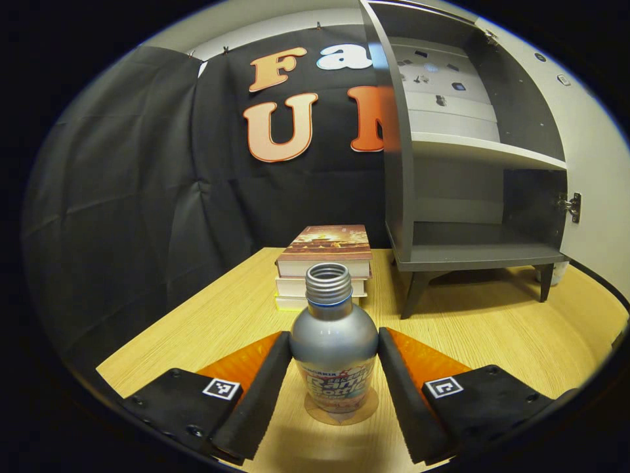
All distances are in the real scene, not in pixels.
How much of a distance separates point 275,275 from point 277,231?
314mm

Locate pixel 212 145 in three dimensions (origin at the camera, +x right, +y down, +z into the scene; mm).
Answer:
(-466, -459, 783)

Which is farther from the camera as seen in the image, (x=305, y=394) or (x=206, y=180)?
(x=206, y=180)

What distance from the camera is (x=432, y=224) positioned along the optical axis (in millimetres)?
454

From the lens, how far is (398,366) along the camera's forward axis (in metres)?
0.084

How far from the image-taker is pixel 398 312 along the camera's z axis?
34.2 cm

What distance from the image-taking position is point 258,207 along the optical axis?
0.823 meters

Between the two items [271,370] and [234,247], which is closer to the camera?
[271,370]

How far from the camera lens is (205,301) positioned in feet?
1.379

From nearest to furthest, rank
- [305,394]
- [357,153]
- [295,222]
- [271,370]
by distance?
[271,370]
[305,394]
[357,153]
[295,222]

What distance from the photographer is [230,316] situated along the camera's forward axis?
1.208 ft

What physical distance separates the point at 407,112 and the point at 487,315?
1.354ft

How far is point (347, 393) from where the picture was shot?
120 mm

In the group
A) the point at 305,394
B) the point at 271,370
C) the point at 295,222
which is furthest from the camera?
the point at 295,222

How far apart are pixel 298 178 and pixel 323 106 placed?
0.331m

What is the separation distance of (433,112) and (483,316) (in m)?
0.578

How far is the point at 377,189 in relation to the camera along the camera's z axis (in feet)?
2.174

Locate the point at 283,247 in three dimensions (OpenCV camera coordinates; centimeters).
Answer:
(-12.9, 5.0, 84.1)

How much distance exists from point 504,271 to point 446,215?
252 mm

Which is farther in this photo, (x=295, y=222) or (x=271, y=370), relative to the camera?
(x=295, y=222)

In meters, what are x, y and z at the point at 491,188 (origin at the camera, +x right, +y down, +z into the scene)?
(0.475, -0.151, 0.406)

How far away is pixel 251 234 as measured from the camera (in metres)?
0.908

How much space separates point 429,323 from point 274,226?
67.8cm
